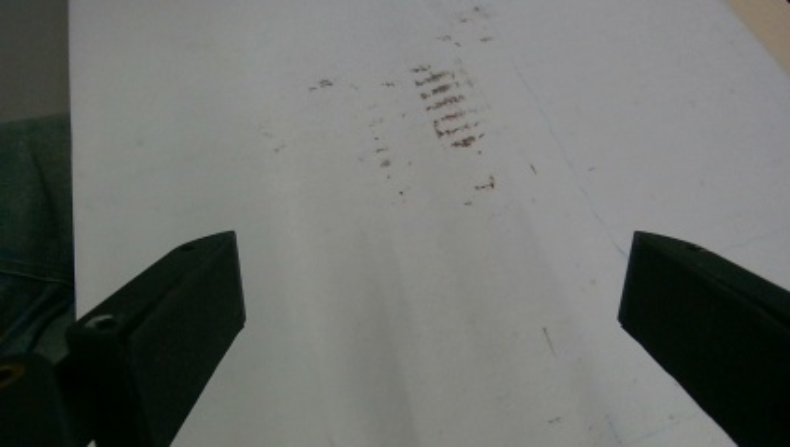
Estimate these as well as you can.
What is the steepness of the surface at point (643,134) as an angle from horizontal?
0°
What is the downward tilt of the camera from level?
68°
